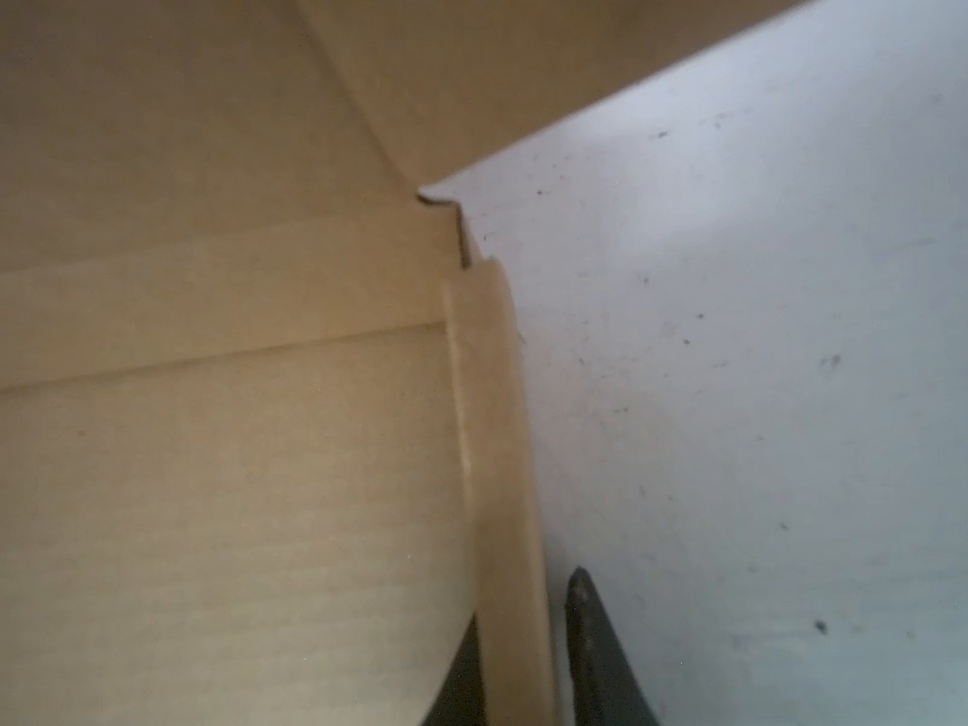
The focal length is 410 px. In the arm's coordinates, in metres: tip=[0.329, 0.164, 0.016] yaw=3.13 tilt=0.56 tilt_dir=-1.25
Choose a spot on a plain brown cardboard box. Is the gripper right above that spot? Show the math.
Plain brown cardboard box: at (248, 505)
Spot straight below the gripper: (541, 574)
Gap right in the image ≈ -0.078 m
Gap up in the image ≈ 0.014 m
Image right, in the arm's axes = (cos(yaw), sin(yaw)) = (cos(3.13), sin(3.13)) = (-1.000, 0.012)
Image up, in the arm's axes = (-sin(yaw), cos(yaw)) = (-0.012, -1.000)
Move = gap right · image right + gap up · image up = -0.078 · (-1.000, 0.012) + 0.014 · (-0.012, -1.000) = (0.078, -0.015) m
Goal = tip + move = (0.329, 0.164) + (0.078, -0.015) = (0.407, 0.149) m
Length of the move = √(0.078² + (-0.015)²) = 0.079 m
Lined up (within 0.02 m)? 0.079 ≥ 0.02, so no
